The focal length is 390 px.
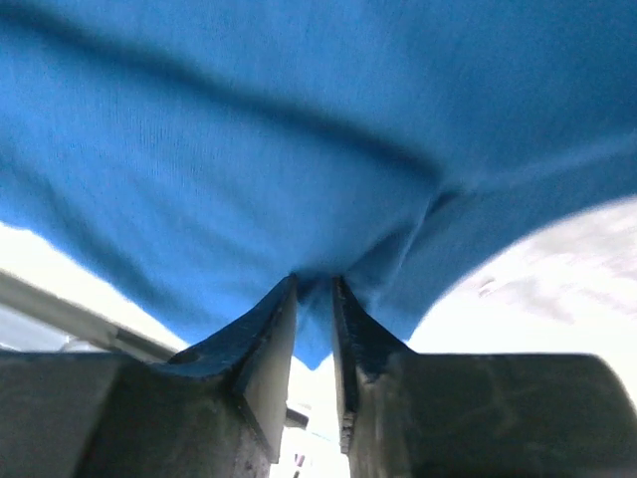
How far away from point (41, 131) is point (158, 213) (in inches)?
1.75

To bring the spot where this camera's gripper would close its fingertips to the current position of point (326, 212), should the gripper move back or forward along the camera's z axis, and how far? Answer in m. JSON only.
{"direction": "back", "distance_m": 0.027}

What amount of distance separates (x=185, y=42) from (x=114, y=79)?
0.091 feet

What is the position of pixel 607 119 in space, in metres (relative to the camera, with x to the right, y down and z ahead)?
(0.057, -0.024, 0.079)

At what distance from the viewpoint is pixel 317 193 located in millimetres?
118

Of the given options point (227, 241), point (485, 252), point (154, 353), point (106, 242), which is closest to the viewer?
point (485, 252)

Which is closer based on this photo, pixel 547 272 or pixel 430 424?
pixel 430 424

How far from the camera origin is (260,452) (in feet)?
0.259

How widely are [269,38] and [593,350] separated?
15.6cm

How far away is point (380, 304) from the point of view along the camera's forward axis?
0.150 m

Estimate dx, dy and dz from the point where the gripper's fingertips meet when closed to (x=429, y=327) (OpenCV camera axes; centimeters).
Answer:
(5.0, 2.1, 2.1)

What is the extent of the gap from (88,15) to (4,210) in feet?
0.353

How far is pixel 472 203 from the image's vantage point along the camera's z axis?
10.7 cm

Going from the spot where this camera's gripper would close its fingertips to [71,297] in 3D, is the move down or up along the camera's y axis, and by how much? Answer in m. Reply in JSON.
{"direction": "down", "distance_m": 0.027}

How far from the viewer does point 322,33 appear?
0.271 ft

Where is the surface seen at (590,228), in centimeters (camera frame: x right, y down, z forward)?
(6.9, -0.2, 10.2)

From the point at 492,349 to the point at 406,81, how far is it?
0.130m

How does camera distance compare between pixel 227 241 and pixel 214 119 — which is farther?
pixel 227 241

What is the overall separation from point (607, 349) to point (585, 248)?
63mm

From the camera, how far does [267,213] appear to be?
0.422 ft

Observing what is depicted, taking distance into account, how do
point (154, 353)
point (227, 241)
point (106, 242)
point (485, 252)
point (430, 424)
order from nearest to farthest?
point (430, 424) < point (485, 252) < point (227, 241) < point (106, 242) < point (154, 353)

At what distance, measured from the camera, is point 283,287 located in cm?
13.0

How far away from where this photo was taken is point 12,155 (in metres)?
0.138

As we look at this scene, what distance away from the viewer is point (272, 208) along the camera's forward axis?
12.6 centimetres

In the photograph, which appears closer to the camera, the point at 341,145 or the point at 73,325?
the point at 341,145

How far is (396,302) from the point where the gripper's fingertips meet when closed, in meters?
0.033

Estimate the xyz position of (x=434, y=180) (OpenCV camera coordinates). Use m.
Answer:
(0.029, -0.015, 0.105)
